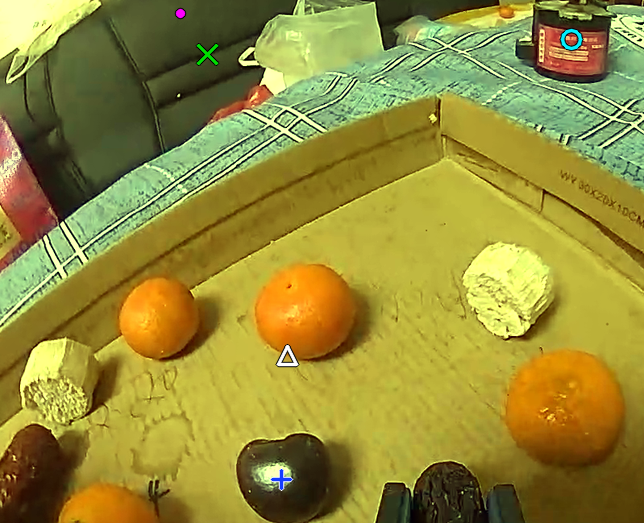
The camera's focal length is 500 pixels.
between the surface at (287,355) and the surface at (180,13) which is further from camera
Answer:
the surface at (180,13)
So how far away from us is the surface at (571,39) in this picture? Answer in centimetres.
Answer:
approximately 29.3 centimetres
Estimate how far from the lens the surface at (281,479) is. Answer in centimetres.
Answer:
approximately 12.1 centimetres
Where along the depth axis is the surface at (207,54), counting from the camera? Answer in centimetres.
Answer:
approximately 97.0 centimetres
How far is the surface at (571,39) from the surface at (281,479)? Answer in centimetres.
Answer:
approximately 32.9 centimetres
